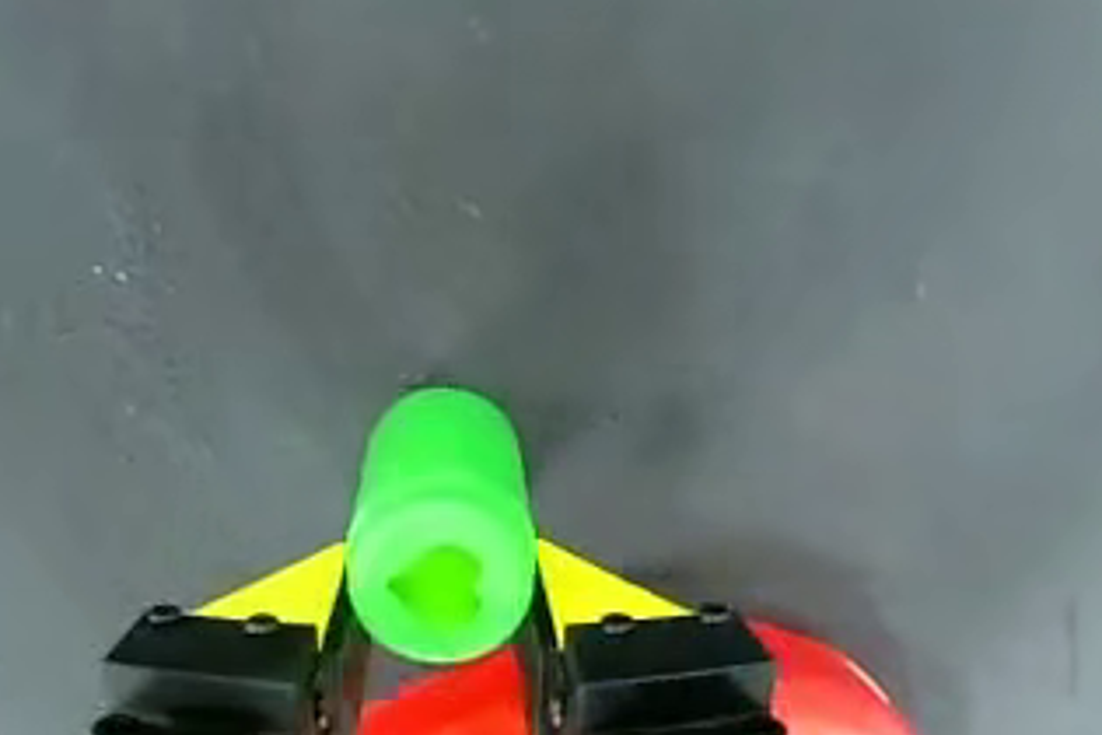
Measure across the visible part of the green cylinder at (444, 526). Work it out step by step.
True size ≈ 2.1 cm
Endpoints: (351, 526), (533, 526)
Size in pixels = 533 - 351 = 182 px
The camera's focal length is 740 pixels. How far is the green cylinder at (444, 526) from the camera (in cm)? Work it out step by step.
Depth = focal length · true size / size in pixels = 740 · 2.1 / 182 = 8.5 cm
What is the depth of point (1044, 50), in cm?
13.9
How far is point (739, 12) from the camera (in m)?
0.136
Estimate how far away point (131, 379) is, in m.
0.131
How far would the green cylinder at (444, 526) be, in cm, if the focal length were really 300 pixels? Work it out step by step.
Depth = focal length · true size / size in pixels = 300 · 2.1 / 182 = 3.5 cm
